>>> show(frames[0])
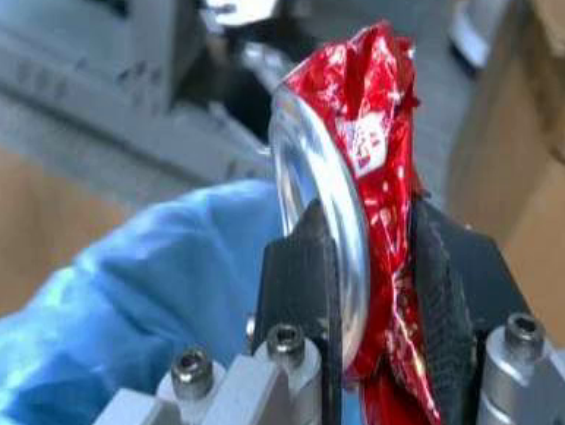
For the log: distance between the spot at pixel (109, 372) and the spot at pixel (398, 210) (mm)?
181 mm
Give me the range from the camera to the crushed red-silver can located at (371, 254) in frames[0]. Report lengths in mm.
124 mm
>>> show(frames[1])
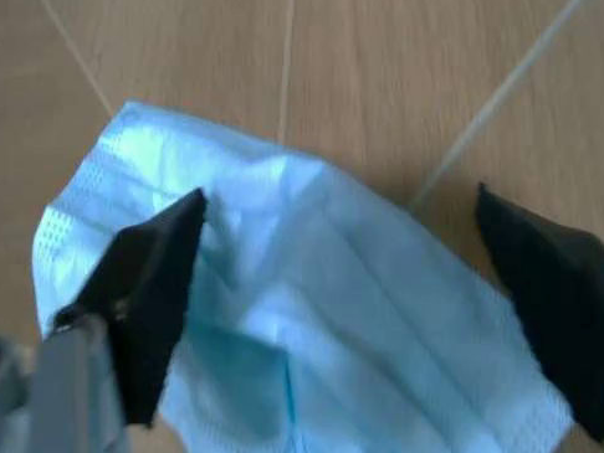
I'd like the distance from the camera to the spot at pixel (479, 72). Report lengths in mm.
141 mm
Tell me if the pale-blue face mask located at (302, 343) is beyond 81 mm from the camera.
yes
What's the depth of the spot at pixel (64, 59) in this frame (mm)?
178 mm
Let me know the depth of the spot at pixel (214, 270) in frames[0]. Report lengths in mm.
284 mm
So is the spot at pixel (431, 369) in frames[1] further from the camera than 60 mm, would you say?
yes
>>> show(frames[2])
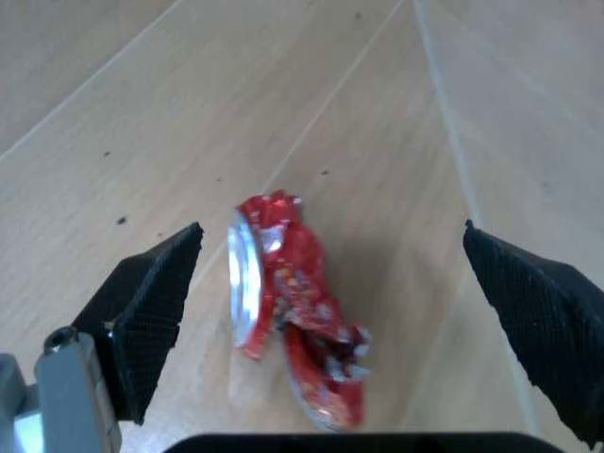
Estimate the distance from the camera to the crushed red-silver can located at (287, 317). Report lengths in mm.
152 mm
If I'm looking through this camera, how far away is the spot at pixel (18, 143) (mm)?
206 mm
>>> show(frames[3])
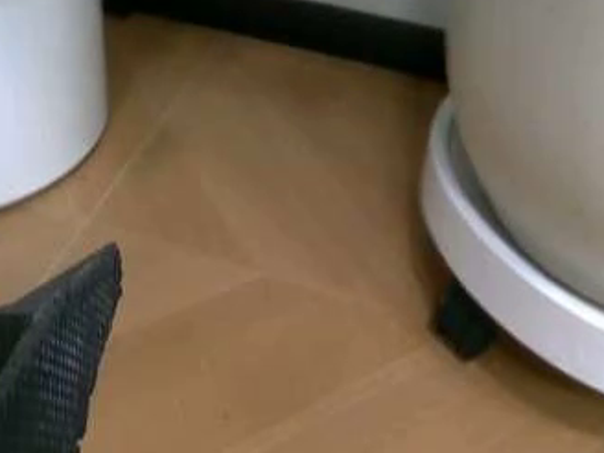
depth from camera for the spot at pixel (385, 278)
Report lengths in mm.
621 mm
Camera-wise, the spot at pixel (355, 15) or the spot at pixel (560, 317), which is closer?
the spot at pixel (560, 317)
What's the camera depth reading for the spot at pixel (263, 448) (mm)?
477 mm
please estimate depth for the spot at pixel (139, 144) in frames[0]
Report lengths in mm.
764 mm
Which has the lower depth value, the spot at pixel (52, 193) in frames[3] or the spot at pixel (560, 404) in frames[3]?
the spot at pixel (560, 404) in frames[3]
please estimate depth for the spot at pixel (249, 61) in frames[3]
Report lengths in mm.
919 mm
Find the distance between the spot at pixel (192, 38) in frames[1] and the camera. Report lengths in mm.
167 mm
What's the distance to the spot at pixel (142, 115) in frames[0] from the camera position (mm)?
730 mm
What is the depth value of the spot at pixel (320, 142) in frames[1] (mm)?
145 mm
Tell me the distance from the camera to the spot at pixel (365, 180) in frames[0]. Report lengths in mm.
128 mm
